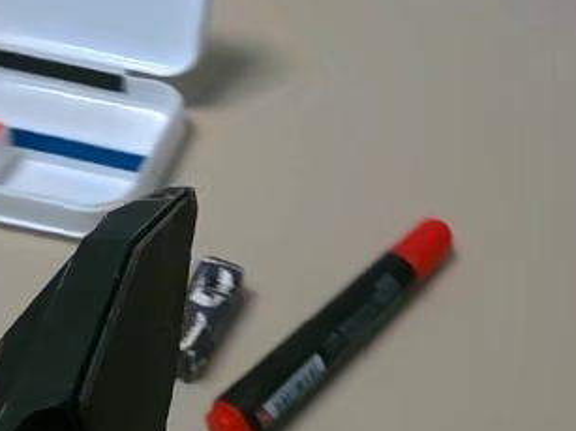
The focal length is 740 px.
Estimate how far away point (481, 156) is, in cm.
35.1
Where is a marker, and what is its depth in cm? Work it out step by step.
Position in the image: (282, 385)
Edges: (315, 315), (351, 355)
Apparent size = √((351 − 315)² + (355 − 315)²) = 54 px
Actual size ≈ 1.8 cm
Depth = focal length × actual size / apparent size = 740 × 1.8 / 54 = 24.7 cm
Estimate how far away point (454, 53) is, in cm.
41.9
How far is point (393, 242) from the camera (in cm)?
29.9
